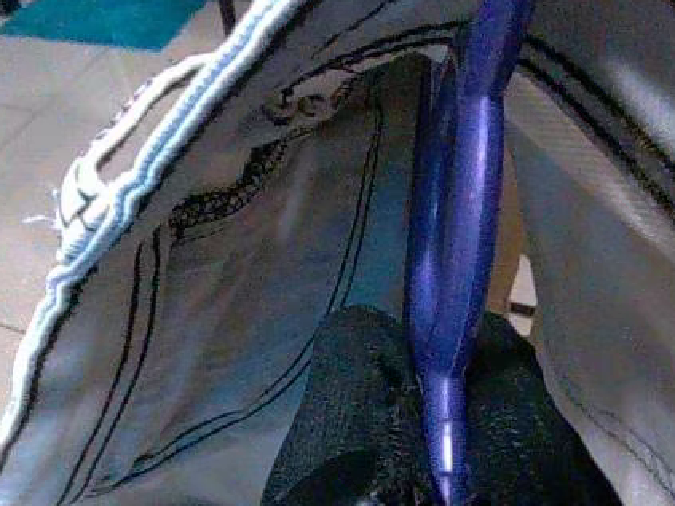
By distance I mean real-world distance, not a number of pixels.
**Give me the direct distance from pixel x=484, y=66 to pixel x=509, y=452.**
0.039 m

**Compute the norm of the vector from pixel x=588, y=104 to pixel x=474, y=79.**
0.025 m

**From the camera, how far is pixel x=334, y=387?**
0.071 m

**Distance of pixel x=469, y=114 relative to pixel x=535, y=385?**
0.032 m

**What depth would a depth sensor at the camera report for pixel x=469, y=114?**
0.067 m

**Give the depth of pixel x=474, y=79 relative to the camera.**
0.066 m

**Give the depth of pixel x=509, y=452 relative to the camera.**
0.063 m

